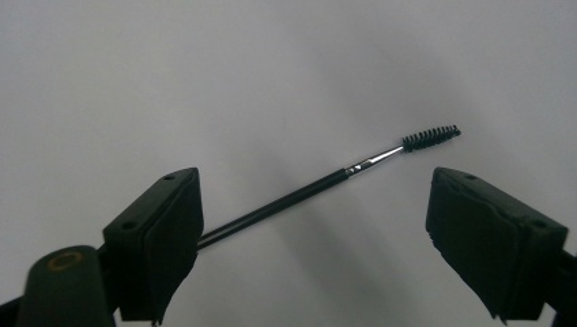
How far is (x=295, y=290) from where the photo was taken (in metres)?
0.14

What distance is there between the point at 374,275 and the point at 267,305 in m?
0.06

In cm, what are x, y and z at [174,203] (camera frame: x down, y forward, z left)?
(1.1, 7.7, 3.0)

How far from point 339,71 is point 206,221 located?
10.1 centimetres

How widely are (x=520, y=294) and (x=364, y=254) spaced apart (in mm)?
83

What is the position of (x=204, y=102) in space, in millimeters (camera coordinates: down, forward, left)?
(-31, 152, 43)

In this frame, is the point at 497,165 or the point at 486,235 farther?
the point at 497,165

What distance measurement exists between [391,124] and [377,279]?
7.7 cm

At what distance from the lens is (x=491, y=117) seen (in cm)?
14.5

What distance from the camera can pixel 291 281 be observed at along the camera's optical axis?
5.73 inches

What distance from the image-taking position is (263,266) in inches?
5.75

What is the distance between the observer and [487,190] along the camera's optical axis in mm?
77

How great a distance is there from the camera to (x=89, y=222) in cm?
15.1

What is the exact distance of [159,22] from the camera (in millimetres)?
155

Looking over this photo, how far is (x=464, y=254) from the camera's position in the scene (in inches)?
3.12

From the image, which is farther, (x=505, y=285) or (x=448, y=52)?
(x=448, y=52)

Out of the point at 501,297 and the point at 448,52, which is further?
the point at 448,52

